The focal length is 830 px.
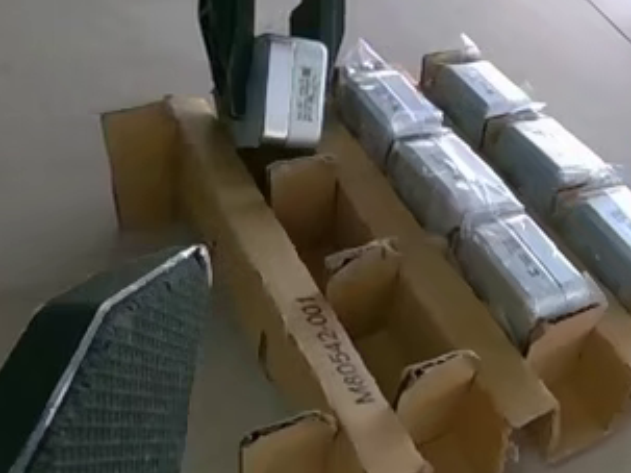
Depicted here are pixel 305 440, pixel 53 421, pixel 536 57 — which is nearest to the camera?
pixel 53 421

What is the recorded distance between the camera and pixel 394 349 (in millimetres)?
274

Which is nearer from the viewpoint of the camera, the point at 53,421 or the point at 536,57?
the point at 53,421

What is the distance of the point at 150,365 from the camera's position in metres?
0.086

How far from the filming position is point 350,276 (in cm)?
26.1

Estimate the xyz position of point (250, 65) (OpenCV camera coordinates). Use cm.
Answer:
(-2.2, -5.9, 28.7)

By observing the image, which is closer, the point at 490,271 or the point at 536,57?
the point at 490,271

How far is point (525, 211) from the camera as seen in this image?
274mm

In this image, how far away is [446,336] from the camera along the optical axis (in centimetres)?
25.0

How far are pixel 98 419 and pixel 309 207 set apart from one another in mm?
224

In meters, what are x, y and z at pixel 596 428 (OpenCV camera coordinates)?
(0.090, 0.062, 0.258)

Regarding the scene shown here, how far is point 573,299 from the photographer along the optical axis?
0.246 m

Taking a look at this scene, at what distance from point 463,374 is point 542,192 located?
8.7 centimetres

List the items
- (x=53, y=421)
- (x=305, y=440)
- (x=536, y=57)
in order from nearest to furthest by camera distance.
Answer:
(x=53, y=421), (x=305, y=440), (x=536, y=57)

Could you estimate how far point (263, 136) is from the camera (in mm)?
282

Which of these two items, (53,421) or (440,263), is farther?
(440,263)

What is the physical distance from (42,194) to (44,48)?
11.2 centimetres

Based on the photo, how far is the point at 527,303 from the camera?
246 millimetres

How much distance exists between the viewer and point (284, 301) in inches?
9.99

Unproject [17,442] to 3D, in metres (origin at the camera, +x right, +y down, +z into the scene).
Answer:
(-0.022, 0.015, 0.065)

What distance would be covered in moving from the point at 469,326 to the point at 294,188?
0.263 ft

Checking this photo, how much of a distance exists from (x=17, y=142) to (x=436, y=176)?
18.5 cm

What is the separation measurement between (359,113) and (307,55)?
4.3cm
